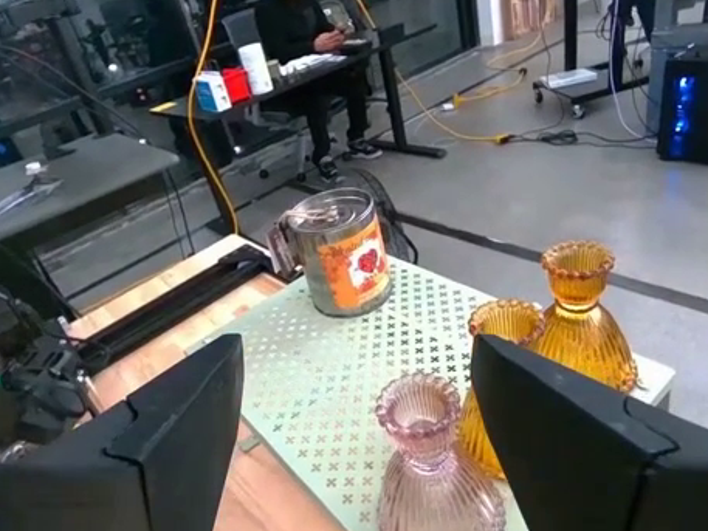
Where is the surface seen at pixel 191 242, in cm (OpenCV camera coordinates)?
(-98.7, -14.1, 297.5)

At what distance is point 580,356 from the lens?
31.0 centimetres

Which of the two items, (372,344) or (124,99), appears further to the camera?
(124,99)

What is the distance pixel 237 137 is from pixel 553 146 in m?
2.07

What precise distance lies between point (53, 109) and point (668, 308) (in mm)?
3606

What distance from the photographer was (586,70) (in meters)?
3.39

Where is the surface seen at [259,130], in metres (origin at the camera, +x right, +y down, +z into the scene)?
(-0.680, -0.963, 3.545)

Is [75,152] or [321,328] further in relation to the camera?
[75,152]

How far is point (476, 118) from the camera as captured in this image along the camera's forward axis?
361.2cm

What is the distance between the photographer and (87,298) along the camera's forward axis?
105.61 inches

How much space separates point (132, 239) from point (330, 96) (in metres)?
1.62

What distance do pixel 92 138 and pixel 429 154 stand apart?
228.7 centimetres

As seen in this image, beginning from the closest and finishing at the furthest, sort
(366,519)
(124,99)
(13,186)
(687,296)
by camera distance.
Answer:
(366,519) → (13,186) → (687,296) → (124,99)

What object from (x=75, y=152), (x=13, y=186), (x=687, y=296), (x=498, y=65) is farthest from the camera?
(x=498, y=65)

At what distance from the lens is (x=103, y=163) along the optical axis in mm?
1115

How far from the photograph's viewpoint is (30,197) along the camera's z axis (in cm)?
96.7

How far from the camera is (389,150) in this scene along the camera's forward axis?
351.5 cm

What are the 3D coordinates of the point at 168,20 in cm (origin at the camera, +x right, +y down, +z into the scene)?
(-131.5, -172.8, 343.8)

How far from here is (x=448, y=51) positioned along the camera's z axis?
5.00 m

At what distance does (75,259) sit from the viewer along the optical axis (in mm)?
3169

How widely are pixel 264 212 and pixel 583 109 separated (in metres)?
2.12

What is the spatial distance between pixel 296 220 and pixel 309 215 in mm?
12

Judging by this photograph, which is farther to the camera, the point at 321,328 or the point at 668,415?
the point at 321,328
